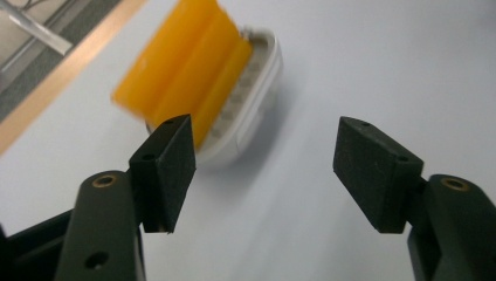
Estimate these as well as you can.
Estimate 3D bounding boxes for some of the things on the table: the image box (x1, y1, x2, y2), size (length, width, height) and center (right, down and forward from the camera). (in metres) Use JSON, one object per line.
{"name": "white plastic dish", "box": [195, 27, 283, 169], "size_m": [0.126, 0.043, 0.047], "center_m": [-0.001, -0.029, 0.222]}

